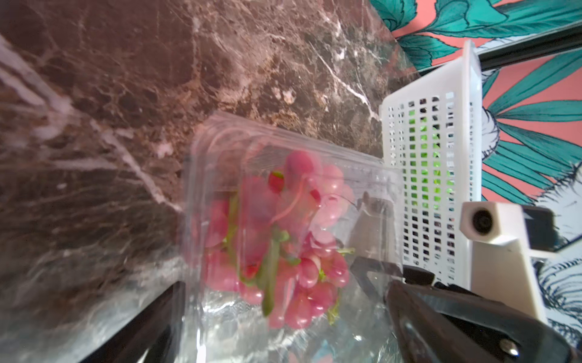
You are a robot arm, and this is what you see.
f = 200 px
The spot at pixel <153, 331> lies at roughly 7.3 cm from the camera.
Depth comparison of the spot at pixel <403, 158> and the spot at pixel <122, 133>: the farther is the spot at pixel <403, 158>.
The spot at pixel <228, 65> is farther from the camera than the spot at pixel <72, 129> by 5.1 cm.
